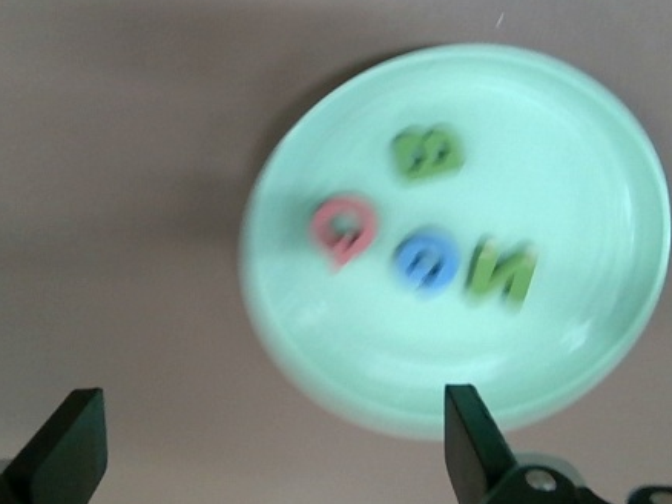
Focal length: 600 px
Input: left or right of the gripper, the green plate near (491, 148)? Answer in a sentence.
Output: With the gripper as reference, the green plate sits to the right.
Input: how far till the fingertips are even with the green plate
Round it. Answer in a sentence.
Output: Depth-wise, along the approach, the green plate lies in front of the fingers by 0.12 m.
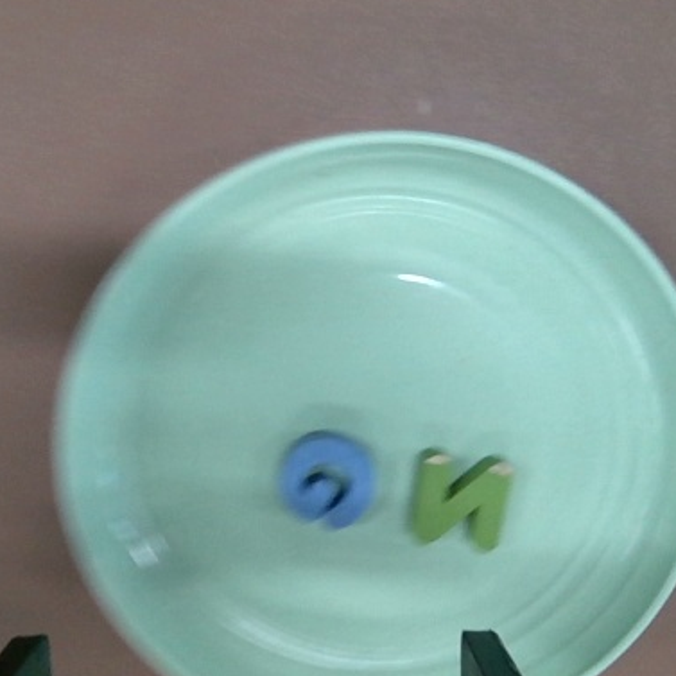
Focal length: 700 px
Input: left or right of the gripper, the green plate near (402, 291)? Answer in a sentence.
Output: With the gripper as reference, the green plate sits to the right.
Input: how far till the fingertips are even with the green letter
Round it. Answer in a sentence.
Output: Depth-wise, along the approach, the green letter lies in front of the fingers by 0.06 m.
